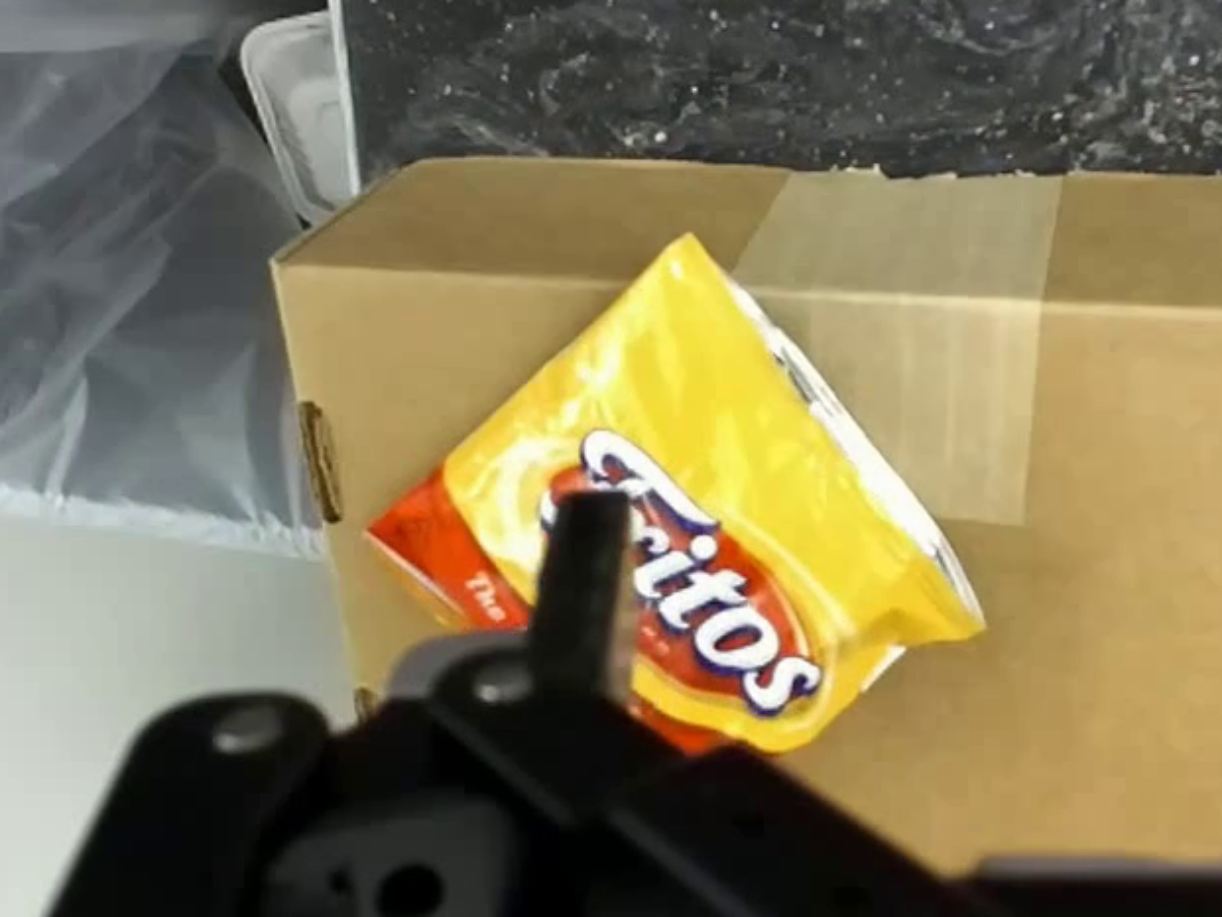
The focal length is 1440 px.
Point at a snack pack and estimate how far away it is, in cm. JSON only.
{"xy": [795, 563], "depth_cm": 34.2}
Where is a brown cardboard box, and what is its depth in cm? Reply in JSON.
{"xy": [1171, 372], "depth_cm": 33.1}
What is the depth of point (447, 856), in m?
0.114
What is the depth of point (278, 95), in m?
1.009
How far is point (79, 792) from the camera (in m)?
0.913
